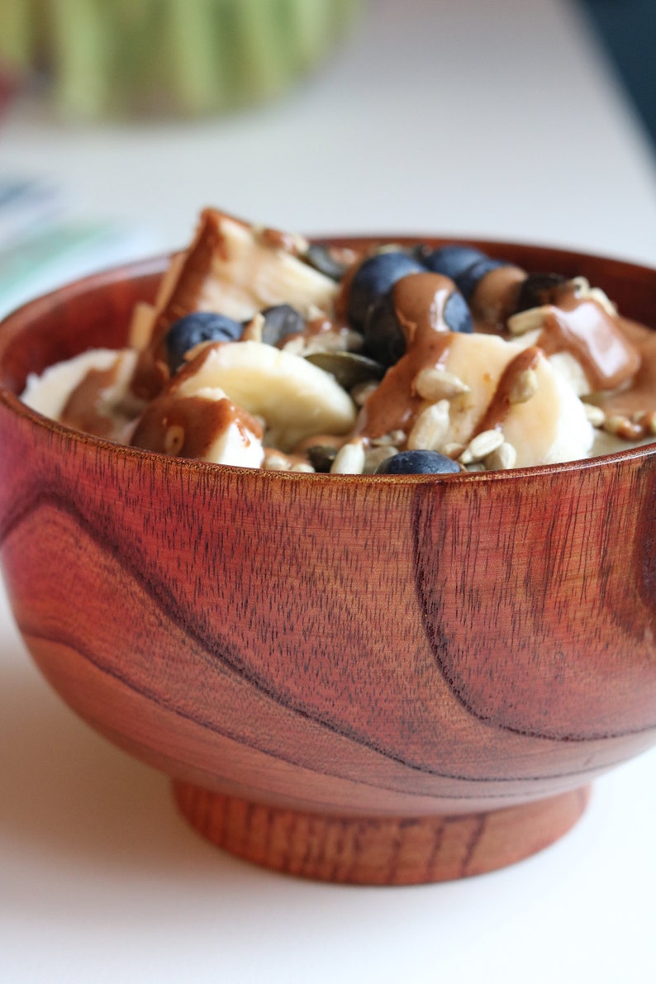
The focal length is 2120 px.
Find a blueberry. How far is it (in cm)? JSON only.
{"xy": [418, 464], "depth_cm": 33.2}
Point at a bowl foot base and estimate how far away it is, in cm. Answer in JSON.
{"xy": [377, 838], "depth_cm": 35.6}
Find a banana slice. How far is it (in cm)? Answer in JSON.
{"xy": [241, 273], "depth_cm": 39.9}
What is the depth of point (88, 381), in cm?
39.6
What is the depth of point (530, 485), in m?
0.31
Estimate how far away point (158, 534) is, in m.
0.32
